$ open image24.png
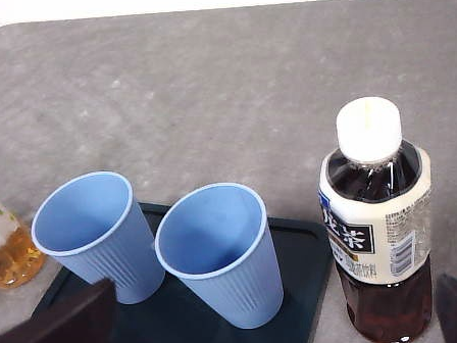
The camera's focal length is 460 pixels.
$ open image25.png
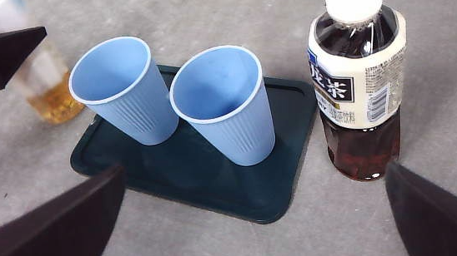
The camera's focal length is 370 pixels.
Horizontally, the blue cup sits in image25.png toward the left.
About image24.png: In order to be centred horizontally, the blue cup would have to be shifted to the right.
